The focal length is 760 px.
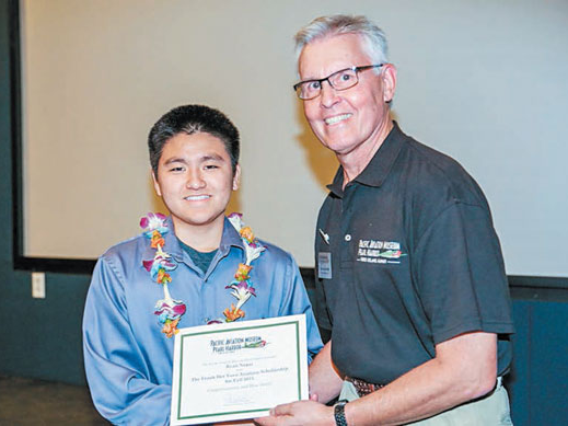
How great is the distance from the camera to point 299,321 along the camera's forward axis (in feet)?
6.60

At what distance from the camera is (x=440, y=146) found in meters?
3.66

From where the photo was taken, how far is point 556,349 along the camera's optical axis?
10.8ft

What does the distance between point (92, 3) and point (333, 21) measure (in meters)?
3.40

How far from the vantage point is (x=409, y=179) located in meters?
1.82

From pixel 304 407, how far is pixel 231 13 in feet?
9.69

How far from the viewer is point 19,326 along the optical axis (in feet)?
17.0

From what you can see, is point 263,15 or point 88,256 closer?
point 263,15

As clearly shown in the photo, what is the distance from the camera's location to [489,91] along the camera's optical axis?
11.6ft

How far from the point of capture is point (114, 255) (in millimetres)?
2189

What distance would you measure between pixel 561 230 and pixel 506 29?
37.2 inches

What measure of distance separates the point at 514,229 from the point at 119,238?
2.49m

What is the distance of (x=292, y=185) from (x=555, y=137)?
140 cm

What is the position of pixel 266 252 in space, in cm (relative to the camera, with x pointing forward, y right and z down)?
(230, -5, 12)

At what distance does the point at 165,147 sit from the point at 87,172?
296cm

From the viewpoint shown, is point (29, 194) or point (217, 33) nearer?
point (217, 33)

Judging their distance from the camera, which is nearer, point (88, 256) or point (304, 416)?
point (304, 416)

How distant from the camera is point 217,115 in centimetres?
224

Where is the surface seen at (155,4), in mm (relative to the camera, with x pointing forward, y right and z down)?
(4634, -783, -1271)

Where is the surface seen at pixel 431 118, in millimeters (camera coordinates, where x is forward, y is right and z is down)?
(3690, 715, -456)

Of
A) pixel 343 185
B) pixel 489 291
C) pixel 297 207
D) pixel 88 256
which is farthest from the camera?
pixel 88 256

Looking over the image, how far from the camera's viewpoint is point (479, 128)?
11.7 ft

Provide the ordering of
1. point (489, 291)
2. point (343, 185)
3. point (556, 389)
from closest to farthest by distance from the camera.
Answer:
point (489, 291), point (343, 185), point (556, 389)
